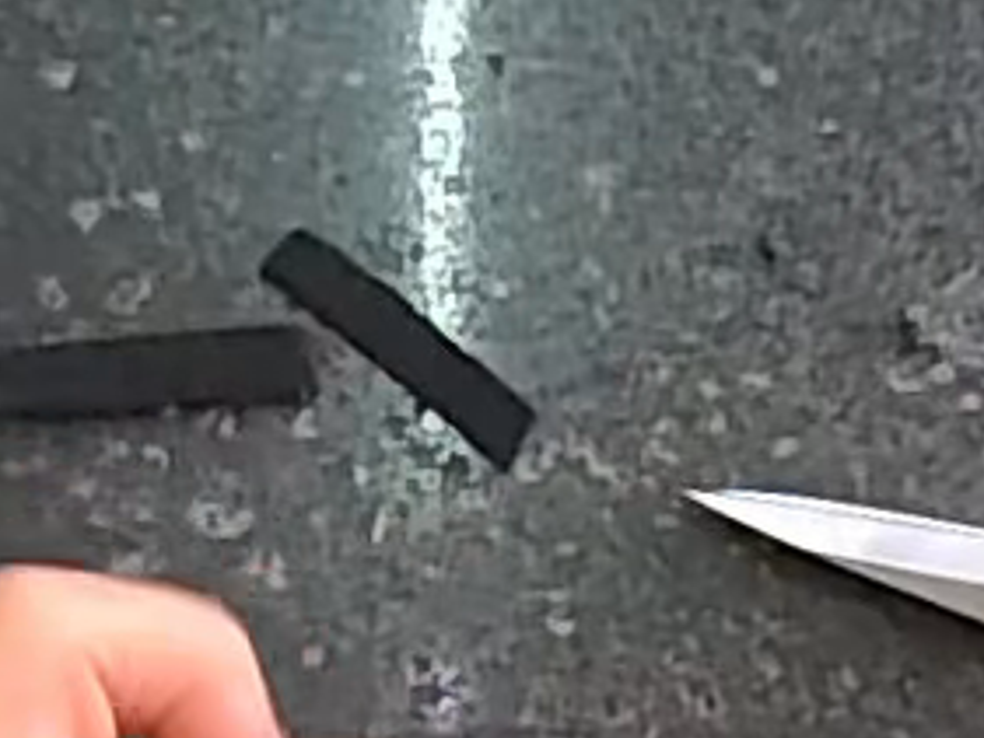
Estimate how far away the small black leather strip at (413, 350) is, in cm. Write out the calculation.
Edge pixels: (275, 244), (526, 444)
Real size ≈ 4.2 cm
Apparent size = √((526 − 275)² + (444 − 244)²) = 321 px
Focal length ≈ 2010 px
Depth = focal length × real size ÷ apparent size = 2010 × 4.2 ÷ 321 = 26.3 cm
